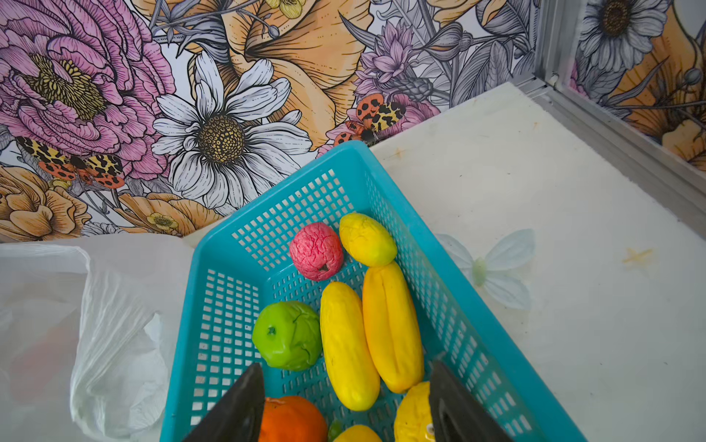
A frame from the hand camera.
Question: Quick one: depth of the pink-red bumpy ball at pixel (317, 251)?
[A] 11.4in
[B] 7.1in
[C] 4.4in
Answer: A

Question: is the pink-red bumpy ball at pixel (317, 251) more right than the gripper fingers
[A] Yes
[B] No
Answer: B

